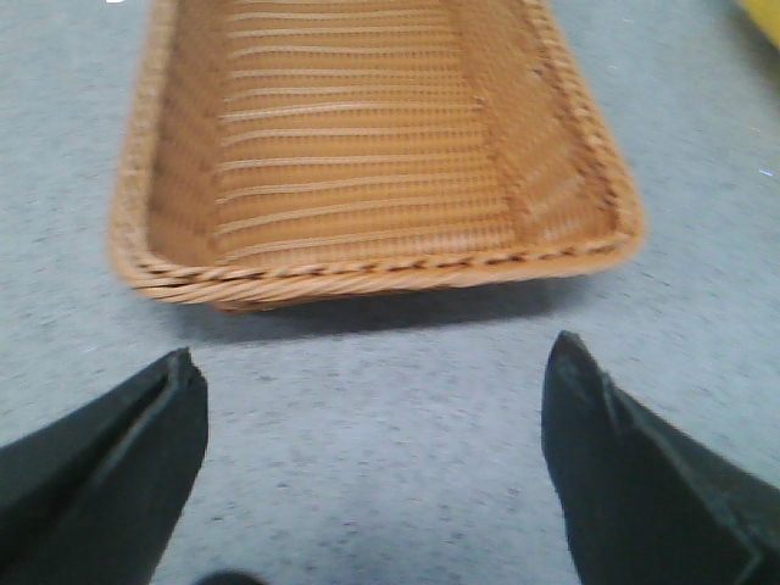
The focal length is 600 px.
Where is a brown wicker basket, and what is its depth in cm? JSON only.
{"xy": [367, 274], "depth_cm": 24.9}
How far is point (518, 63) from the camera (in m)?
0.375
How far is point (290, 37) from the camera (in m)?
0.438
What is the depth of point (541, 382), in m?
0.301
